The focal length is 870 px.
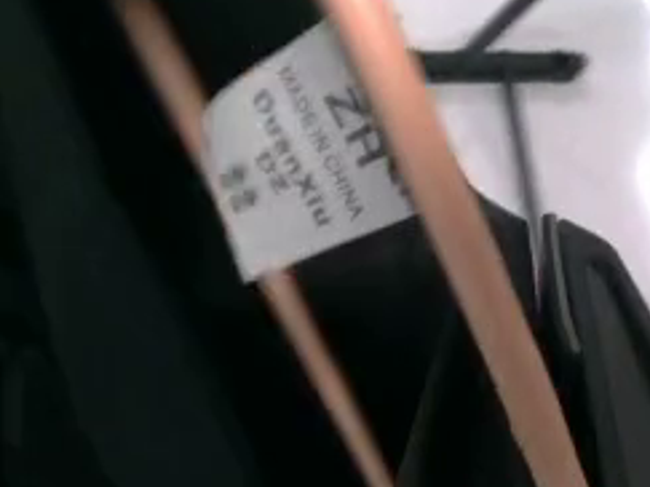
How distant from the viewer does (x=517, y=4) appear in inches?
39.24

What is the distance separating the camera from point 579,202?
47.40 inches

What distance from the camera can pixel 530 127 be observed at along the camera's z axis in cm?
121.6

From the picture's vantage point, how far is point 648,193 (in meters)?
1.227

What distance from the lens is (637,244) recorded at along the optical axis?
120.3cm

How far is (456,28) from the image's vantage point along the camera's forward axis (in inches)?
48.17

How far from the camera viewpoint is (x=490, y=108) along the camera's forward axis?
121.0 cm

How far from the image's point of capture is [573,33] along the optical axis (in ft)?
4.138

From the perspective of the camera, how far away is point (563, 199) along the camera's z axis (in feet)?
3.936
